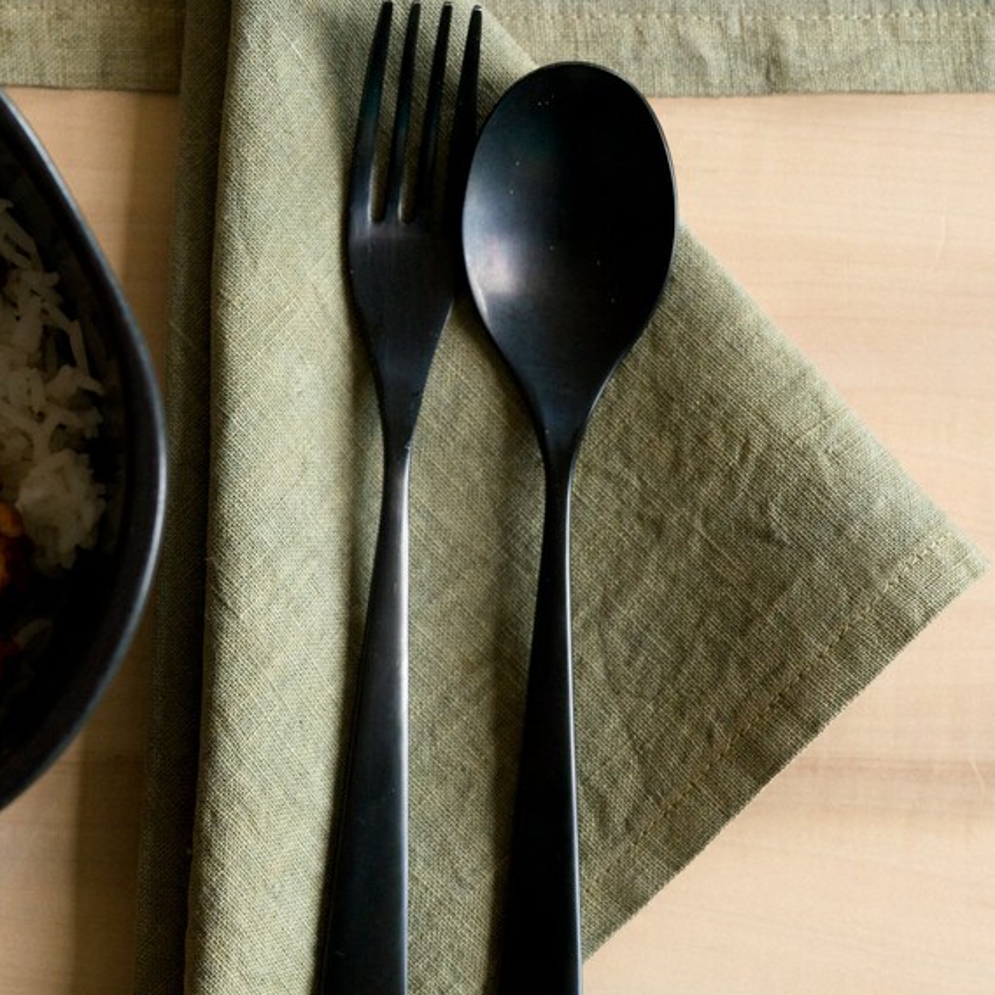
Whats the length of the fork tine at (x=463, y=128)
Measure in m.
Roughly 0.048 m at its longest.
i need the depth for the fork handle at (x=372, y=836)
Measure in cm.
It's about 44.9 cm away.
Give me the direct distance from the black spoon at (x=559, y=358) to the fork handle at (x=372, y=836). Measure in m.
roughly 0.095 m
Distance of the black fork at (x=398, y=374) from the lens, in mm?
460 mm.
